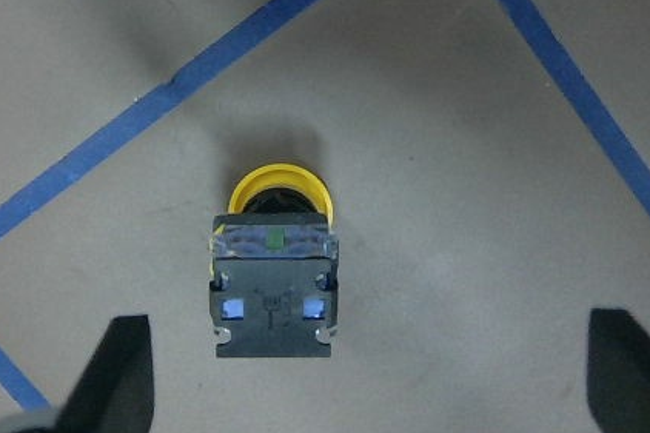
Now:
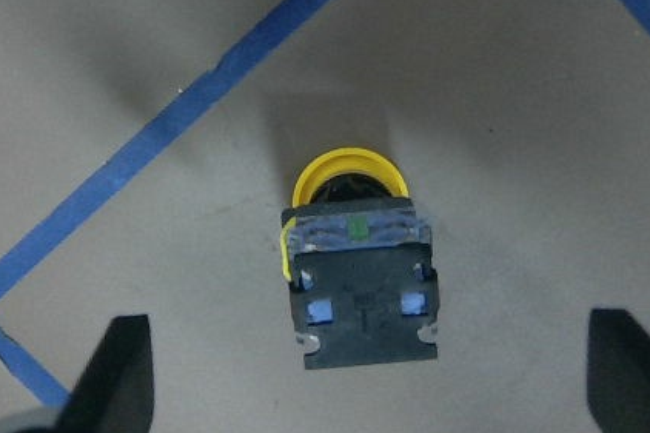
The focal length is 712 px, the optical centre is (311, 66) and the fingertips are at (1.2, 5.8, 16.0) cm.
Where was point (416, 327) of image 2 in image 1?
[314, 329]
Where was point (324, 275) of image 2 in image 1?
[239, 277]
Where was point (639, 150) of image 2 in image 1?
[542, 187]
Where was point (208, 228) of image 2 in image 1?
[151, 225]
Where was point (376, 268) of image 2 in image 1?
[284, 276]
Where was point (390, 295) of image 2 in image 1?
[294, 299]
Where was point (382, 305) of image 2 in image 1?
[287, 308]
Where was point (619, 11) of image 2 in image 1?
[534, 63]
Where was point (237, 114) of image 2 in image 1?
[186, 125]
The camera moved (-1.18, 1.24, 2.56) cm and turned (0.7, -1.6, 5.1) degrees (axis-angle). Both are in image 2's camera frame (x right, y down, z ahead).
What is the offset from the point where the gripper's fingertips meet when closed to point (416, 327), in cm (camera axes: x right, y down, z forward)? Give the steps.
In image 1: (314, 329)
Lens distortion: small
Without the rotation = (314, 329) rotated by (-0.7, 1.6, -5.1) degrees = (358, 337)
Disparity in x = 358 - 416 = -58 px
Pixels from centre = 358 - 311 = 47 px
Depth = (focal length * move right - pixels from centre * move ahead) / disparity = (712 * (-1.18) - 47 * 2.56) / (-58) = (-840.16 - 120.32) / (-58) = -960.48 / (-58) = 16.6 cm
Right of the camera = (x - centre x) * depth / focal length = (416 - 311) * 16.6 / 712 = 2.4 cm
Down from the camera = (y - centre y) * depth / focal length = (327 - 66) * 16.6 / 712 = 6.1 cm
From the fingertips = (right, down, depth) - fingertips = (2.4, 6.1, 16.6) - (1.2, 5.8, 16.0) = (1.2, 0.3, 0.6) cm
If I closed now, would that point be between the fingertips? maybe
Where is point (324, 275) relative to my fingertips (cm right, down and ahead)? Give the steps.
In image 1: (239, 277)
Lens distortion: small
Without the rotation = (239, 277) rotated by (-0.7, 1.6, -5.1) degrees = (278, 291)
Disparity in x = 278 - 324 = -46 px
Pixels from centre = 278 - 311 = -33 px
Depth = (focal length * move right - pixels from centre * move ahead) / disparity = (712 * (-1.18) - (-33) * 2.56) / (-46) = (-840.16 - (-84.48)) / (-46) = -755.68 / (-46) = 16.4 cm
Right of the camera = (x - centre x) * depth / focal length = (324 - 311) * 16.4 / 712 = 0.3 cm
Down from the camera = (y - centre y) * depth / focal length = (275 - 66) * 16.4 / 712 = 4.8 cm
From the fingertips = (right, down, depth) - fingertips = (0.3, 4.8, 16.4) - (1.2, 5.8, 16.0) = (-0.9, -1.0, 0.4) cm
If I closed now, would that point be between the fingertips? maybe
